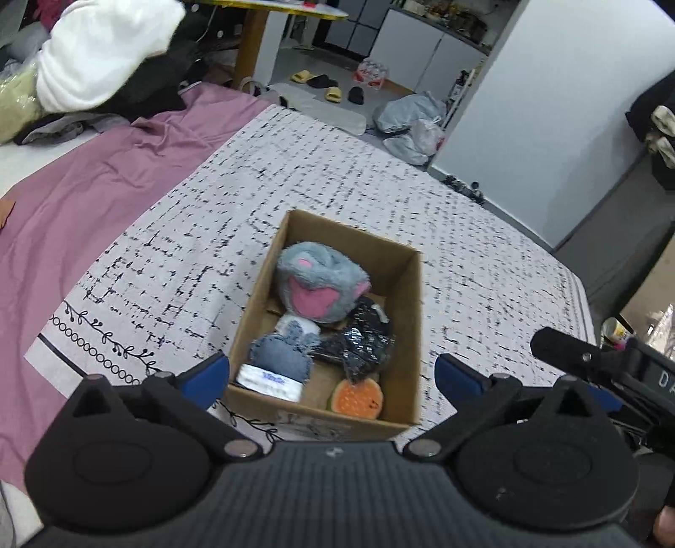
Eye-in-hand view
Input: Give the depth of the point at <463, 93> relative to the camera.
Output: 135.6 cm
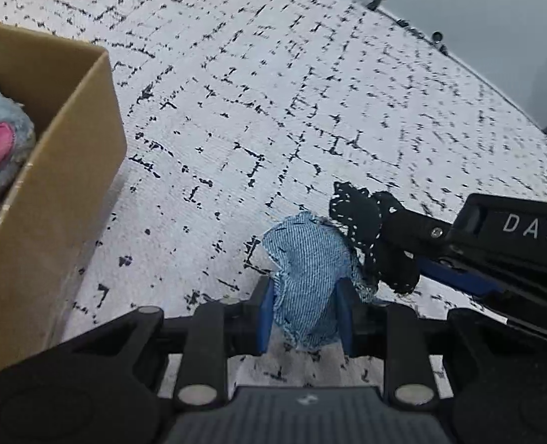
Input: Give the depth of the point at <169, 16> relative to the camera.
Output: 31.7 cm
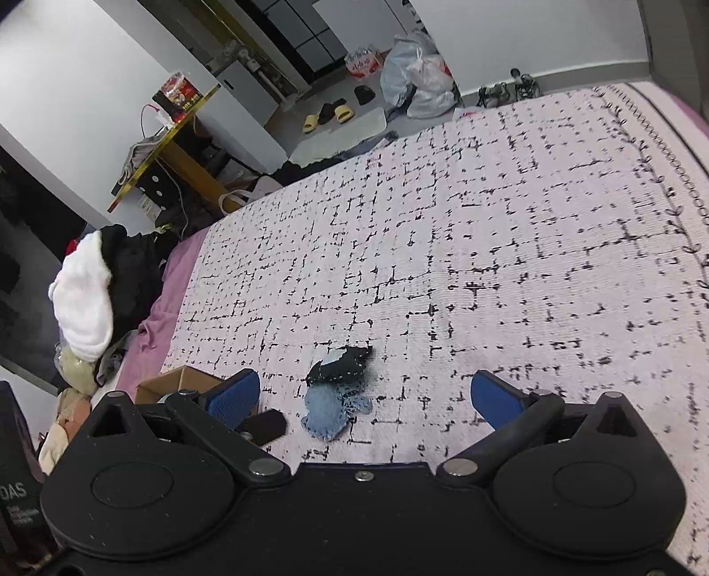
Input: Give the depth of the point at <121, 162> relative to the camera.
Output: 131.7 cm
